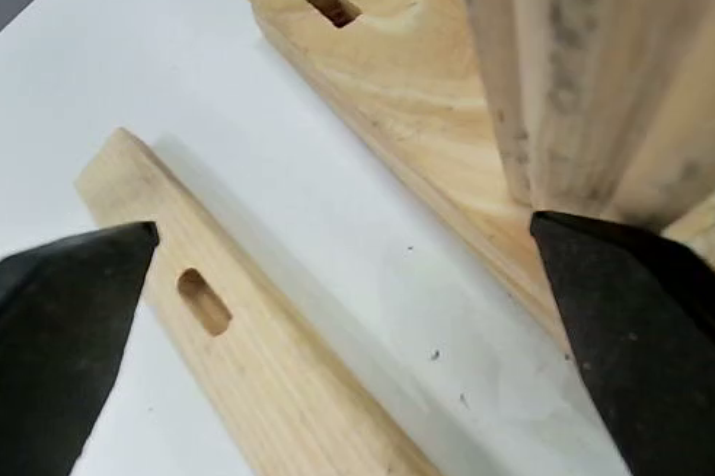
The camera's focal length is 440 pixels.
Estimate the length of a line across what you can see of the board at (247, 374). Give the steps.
Real span ≈ 4.2 cm
Endpoints: (213, 405), (304, 324)
Span in pixels = √((304 − 213)² + (405 − 324)²) = 122 px
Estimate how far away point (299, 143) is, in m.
0.220
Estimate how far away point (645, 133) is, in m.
0.070
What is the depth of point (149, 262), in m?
0.095
